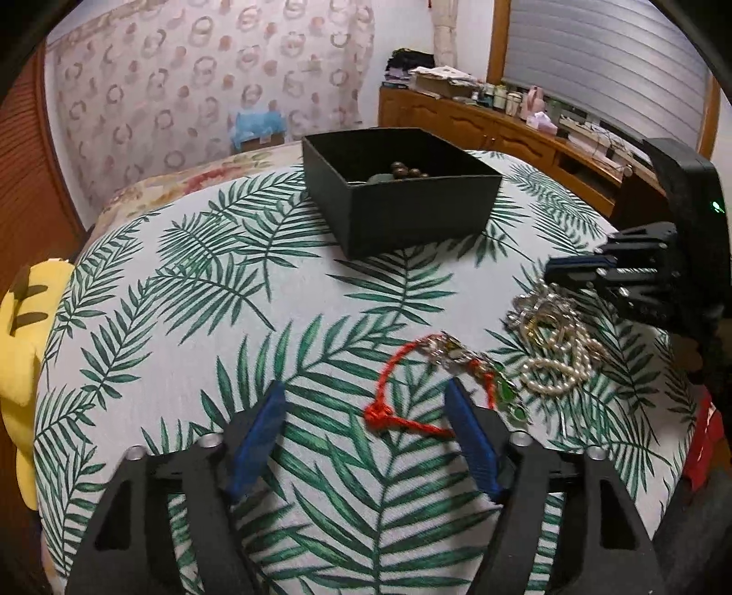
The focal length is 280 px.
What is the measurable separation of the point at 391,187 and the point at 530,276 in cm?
12.8

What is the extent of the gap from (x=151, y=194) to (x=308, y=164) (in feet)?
3.676

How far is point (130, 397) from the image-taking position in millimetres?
115

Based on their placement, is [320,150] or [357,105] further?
[357,105]

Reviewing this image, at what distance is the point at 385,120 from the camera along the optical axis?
6.114ft

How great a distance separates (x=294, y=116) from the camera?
1.635m

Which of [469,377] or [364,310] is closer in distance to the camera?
[469,377]

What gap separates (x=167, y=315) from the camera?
15.4cm

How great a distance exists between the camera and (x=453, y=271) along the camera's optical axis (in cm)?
18.9

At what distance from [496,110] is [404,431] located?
1912 millimetres

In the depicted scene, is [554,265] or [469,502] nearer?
[469,502]

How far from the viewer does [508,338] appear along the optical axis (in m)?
0.155

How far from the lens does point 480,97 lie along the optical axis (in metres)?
1.316

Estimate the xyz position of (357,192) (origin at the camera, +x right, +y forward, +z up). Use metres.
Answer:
(-0.004, 0.149, 0.067)

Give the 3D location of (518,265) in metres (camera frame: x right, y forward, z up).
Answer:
(0.122, 0.199, 0.037)

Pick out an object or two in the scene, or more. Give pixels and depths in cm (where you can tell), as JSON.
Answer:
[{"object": "red braided cord bracelet", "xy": [378, 415]}, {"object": "leaf-print cloth", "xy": [192, 320], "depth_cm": 15.3}, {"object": "yellow plush", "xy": [23, 348]}]

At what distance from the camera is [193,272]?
18.0 cm

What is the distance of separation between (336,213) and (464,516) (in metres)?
0.191
